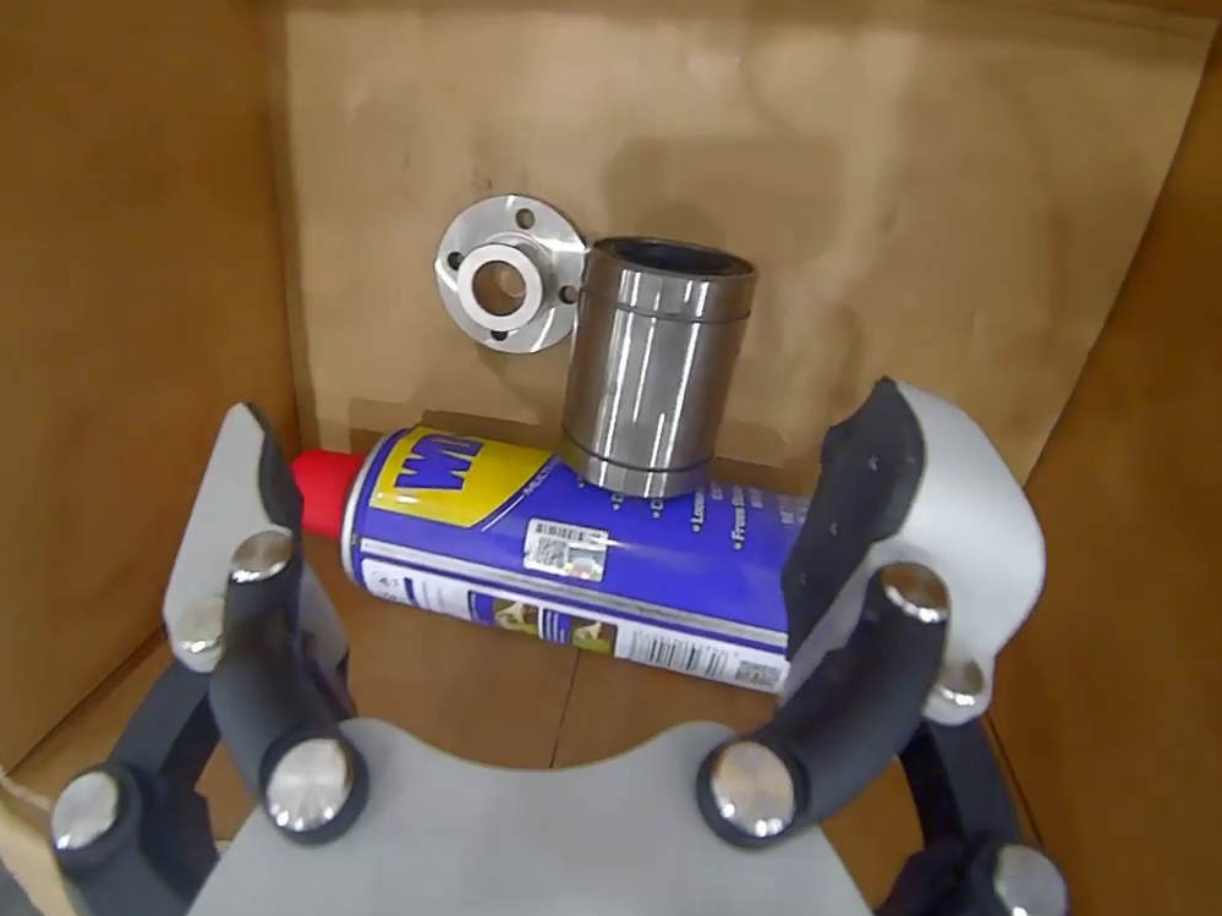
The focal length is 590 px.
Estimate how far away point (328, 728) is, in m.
0.065
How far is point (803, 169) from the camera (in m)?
0.174
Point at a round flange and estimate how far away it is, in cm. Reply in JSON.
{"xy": [511, 272], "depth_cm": 20.9}
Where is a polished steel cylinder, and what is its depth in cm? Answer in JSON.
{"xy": [650, 358], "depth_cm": 16.2}
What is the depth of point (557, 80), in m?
0.181
